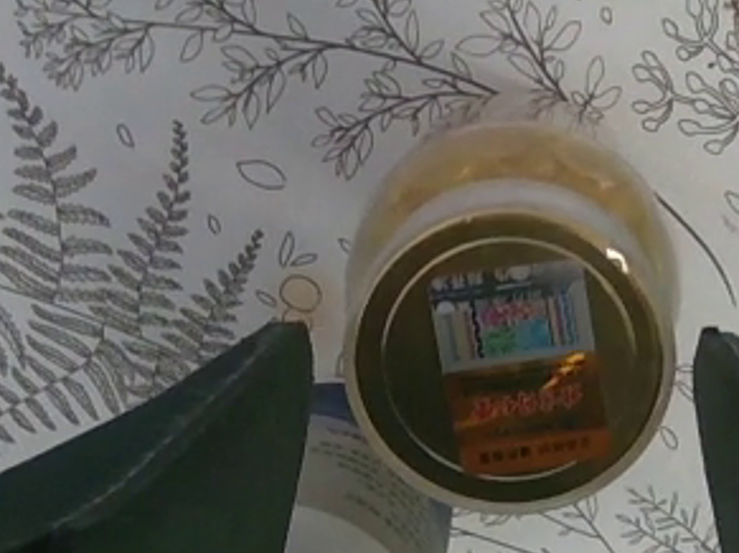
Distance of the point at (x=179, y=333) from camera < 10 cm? no
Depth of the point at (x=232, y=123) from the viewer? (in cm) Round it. It's about 21 cm away.
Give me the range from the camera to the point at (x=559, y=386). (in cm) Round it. 12 cm or so.
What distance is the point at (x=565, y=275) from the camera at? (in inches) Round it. 5 in.
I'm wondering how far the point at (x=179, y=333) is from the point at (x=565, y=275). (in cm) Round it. Best guess: 13 cm.
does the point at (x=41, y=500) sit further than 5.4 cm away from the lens yes
